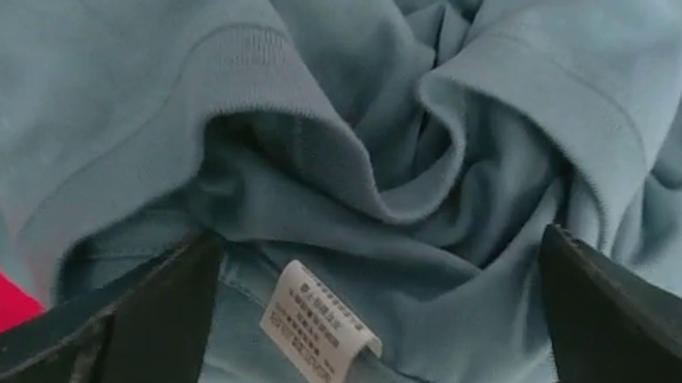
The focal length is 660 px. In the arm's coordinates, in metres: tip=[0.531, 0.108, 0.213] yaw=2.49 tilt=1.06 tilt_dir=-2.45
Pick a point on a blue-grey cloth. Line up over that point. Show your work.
Blue-grey cloth: pixel (363, 19)
Spot straight below the gripper: (374, 249)
Offset right in the picture ≈ -0.001 m
Offset up in the picture ≈ 0.054 m
Picture right, in the arm's axes = (cos(yaw), sin(yaw)) = (cos(2.49), sin(2.49)) = (-0.795, 0.606)
Picture up, in the arm's axes = (-sin(yaw), cos(yaw)) = (-0.606, -0.795)
Move = offset right × picture right + offset up × picture up = -0.001 × (-0.795, 0.606) + 0.054 × (-0.606, -0.795) = (-0.032, -0.044) m
Goal = tip + move = (0.531, 0.108) + (-0.032, -0.044) = (0.499, 0.064) m
Distance to move = √((-0.032)² + (-0.044)²) = 0.054 m
Lined up already (within 0.02 m)? 0.054 ≥ 0.02, so no
